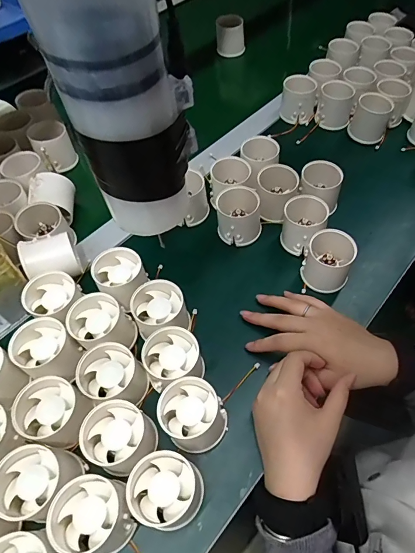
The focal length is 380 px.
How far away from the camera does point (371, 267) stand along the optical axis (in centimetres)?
44.2

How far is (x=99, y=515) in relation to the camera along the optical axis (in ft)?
0.952

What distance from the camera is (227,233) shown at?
46.1 cm

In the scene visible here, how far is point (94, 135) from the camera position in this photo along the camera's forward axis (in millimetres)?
199

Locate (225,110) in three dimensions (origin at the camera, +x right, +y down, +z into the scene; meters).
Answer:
(0.058, -0.470, 1.082)

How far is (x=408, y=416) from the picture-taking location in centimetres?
36.4

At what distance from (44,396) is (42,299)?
4.13 inches

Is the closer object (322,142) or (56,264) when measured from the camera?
(56,264)

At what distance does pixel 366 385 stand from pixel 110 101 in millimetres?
314

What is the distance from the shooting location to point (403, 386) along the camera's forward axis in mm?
343

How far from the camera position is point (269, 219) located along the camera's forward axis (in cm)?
48.7

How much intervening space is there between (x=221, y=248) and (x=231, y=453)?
0.793 ft

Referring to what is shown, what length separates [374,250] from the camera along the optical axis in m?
0.459

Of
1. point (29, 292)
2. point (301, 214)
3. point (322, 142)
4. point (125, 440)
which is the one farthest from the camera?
point (322, 142)

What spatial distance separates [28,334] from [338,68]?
58.1 centimetres

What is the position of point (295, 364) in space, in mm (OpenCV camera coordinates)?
(78, 77, 323)

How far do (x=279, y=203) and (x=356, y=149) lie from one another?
202 millimetres

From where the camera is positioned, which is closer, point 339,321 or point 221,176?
point 339,321

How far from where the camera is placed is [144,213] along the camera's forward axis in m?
0.265

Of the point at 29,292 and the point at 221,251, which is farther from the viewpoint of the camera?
the point at 221,251

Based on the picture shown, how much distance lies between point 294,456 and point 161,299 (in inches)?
7.58

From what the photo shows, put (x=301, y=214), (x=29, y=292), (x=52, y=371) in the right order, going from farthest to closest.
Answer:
(x=301, y=214)
(x=29, y=292)
(x=52, y=371)

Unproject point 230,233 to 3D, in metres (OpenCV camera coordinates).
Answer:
(0.030, -0.051, 0.459)
